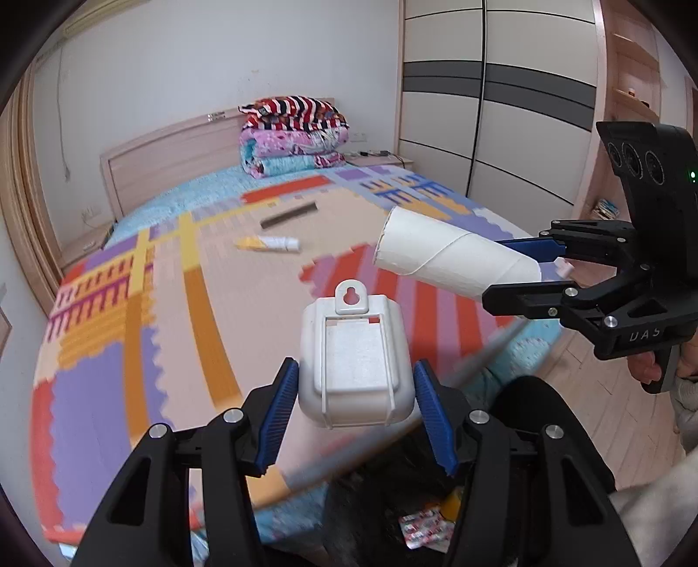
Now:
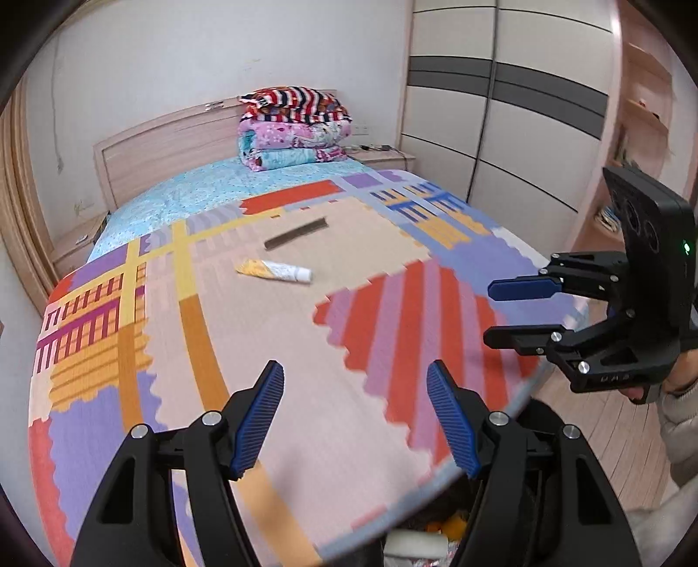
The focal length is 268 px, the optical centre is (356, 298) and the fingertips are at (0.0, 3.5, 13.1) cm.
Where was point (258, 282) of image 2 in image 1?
[254, 253]
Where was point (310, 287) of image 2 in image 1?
[299, 255]
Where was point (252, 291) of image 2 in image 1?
[248, 260]
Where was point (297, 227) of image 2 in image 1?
[290, 210]
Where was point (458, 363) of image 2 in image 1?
[432, 316]
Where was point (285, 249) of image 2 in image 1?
[279, 228]
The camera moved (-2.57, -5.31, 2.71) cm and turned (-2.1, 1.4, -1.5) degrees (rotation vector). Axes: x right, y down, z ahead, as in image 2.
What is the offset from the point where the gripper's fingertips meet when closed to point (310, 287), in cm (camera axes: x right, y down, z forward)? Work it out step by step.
In image 1: (299, 255)
Lens distortion: small
With the camera's turn undone = (299, 255) rotated by (2.1, -1.4, 1.5) degrees = (293, 243)
Shift in y = 243 - 287 = -44 px
Pixels from centre = 243 - 298 = -55 px
Depth = (focal length · move down - pixels from centre · move ahead) / shift = (268 · (-5.31) - (-55) · 2.71) / (-44) = (-1423.08 - (-149.05)) / (-44) = -1274.03 / (-44) = 29.0 cm
Right of the camera = (x - centre x) · depth / focal length = (310 - 356) · 29.0 / 268 = -5.0 cm
Down from the camera = (y - centre y) · depth / focal length = (287 - 298) · 29.0 / 268 = -1.2 cm
Offset = (right, down, depth) - fingertips = (-5.0, -1.2, 29.0) - (0.0, 3.5, 13.1) = (-5.0, -4.7, 15.9) cm
Between the fingers? no
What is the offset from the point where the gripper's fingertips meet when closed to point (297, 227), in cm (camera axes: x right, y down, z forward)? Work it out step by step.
In image 1: (290, 210)
Lens distortion: too large to triangulate
Estimated depth ≈ 34.1 cm
Right of the camera ≈ -7.7 cm
Down from the camera ≈ -9.3 cm
Offset = (right, down, depth) - fingertips = (-7.7, -9.3, 34.1) - (0.0, 3.5, 13.1) = (-7.7, -12.8, 21.0) cm
Between the fingers? no
